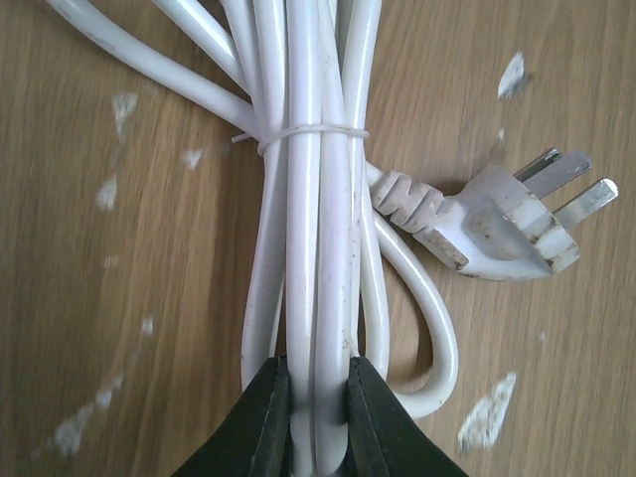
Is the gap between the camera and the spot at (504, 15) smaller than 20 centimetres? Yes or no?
Yes
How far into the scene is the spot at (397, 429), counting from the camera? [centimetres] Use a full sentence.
The camera sees the spot at (397, 429) at a depth of 6.3 centimetres.
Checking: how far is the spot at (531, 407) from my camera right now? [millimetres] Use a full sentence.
From the lens, the spot at (531, 407) is about 129 millimetres away.
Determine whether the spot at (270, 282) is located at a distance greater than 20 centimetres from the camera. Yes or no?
No
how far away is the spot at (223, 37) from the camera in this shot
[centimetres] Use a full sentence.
Along the camera's viewing axis, the spot at (223, 37) is 9.3 centimetres out.
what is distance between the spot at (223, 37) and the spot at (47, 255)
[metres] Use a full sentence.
Measured in 3D, the distance from the spot at (223, 37) to the spot at (47, 255) is 0.075 metres.
